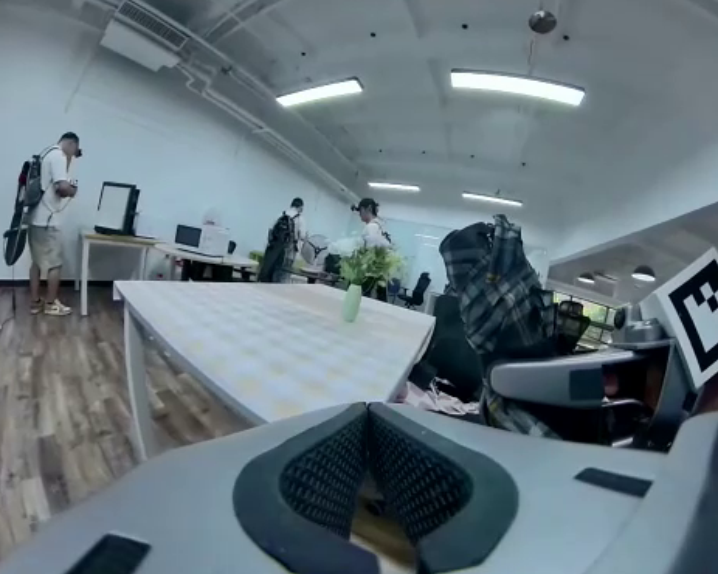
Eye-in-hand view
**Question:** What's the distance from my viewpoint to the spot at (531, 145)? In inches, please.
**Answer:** 138.5 inches

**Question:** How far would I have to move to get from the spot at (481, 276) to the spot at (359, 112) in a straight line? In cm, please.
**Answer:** 515.9 centimetres

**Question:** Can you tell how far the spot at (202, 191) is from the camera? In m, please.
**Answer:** 3.354 metres

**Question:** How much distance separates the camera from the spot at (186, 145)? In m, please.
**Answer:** 2.840 metres

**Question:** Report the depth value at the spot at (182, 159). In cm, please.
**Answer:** 286.0 centimetres

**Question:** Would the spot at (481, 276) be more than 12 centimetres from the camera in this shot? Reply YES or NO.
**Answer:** YES

